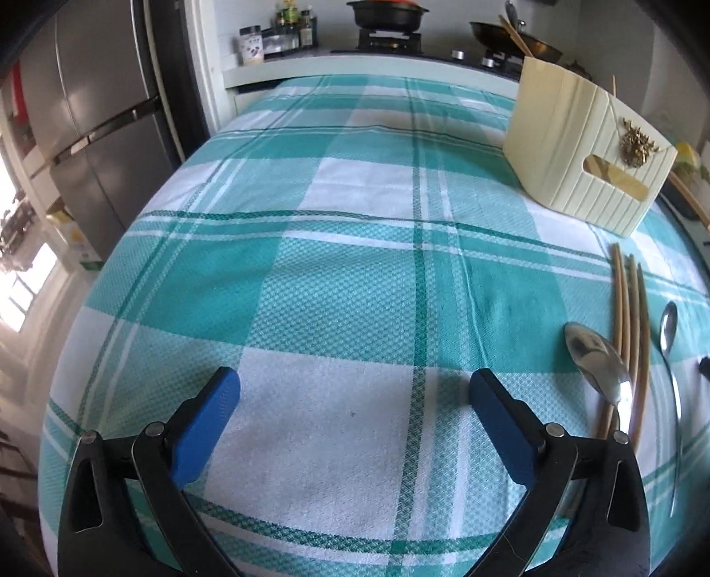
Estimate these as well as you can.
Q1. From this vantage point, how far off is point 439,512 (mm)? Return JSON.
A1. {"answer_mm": 76}

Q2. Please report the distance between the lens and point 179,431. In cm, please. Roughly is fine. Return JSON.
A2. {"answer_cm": 6}

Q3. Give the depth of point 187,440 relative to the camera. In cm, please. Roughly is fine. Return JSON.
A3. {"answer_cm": 6}

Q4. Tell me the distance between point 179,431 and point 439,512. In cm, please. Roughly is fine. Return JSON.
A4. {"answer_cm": 10}

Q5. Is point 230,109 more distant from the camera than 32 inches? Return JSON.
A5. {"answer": false}

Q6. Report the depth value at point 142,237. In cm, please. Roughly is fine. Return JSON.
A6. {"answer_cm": 17}

